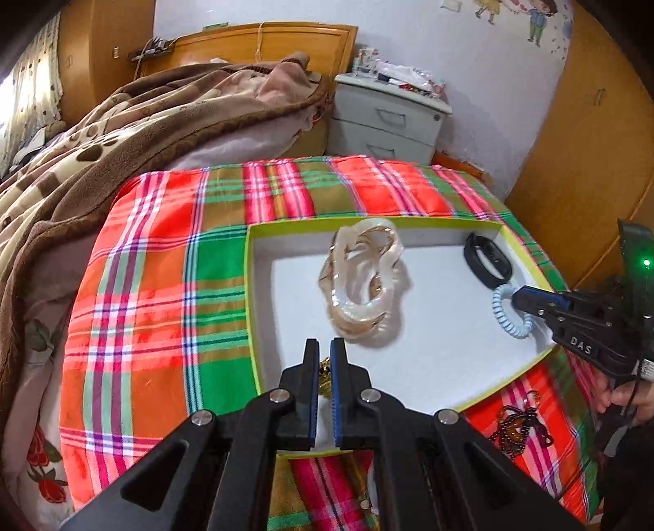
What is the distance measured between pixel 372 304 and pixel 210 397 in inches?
4.28

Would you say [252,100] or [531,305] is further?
[252,100]

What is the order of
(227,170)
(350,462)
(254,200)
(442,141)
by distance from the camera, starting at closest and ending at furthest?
(350,462) → (254,200) → (227,170) → (442,141)

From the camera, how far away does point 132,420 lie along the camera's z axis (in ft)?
0.332

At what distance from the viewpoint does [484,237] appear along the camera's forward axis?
233mm

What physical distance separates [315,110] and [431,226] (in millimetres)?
750

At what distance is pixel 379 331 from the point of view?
165 millimetres

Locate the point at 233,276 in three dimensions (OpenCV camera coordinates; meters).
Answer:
(-0.068, -0.004, 0.181)

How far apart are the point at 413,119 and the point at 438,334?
0.798 meters

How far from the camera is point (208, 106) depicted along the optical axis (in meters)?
0.393

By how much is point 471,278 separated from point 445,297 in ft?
0.153

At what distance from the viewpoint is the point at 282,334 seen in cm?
15.6

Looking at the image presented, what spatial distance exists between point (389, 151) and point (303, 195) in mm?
709

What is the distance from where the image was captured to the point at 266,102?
501 mm

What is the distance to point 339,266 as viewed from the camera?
149 mm

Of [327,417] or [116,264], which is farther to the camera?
[116,264]

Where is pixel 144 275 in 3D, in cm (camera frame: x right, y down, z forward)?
(-14.4, -0.4, 16.5)

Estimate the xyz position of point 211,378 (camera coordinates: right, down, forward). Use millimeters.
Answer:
(-67, 58, 132)

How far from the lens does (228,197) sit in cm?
23.6

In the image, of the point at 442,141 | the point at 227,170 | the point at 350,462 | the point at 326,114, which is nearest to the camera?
the point at 350,462

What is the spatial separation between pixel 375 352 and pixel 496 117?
139.9cm

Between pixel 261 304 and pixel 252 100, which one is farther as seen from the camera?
pixel 252 100

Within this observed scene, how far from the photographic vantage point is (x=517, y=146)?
894 millimetres
